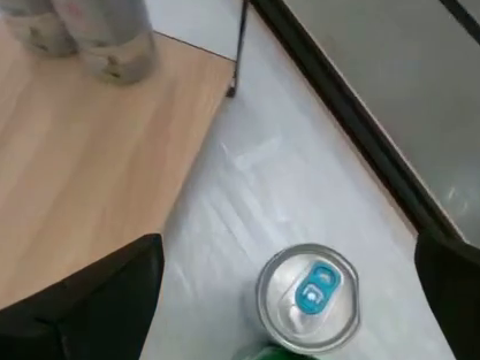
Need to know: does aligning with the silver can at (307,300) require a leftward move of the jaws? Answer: No
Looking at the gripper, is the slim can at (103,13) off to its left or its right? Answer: Left
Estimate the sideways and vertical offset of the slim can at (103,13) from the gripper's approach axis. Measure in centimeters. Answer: Left 10.0 centimeters, up 7.9 centimeters
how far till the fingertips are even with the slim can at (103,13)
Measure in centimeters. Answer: Roughly 14.9 centimeters
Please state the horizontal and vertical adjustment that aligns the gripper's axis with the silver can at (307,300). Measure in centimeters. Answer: Right 1.5 centimeters, down 5.3 centimeters
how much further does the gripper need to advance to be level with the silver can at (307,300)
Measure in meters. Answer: Roughly 0.052 meters
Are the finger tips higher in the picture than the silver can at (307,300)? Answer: Yes
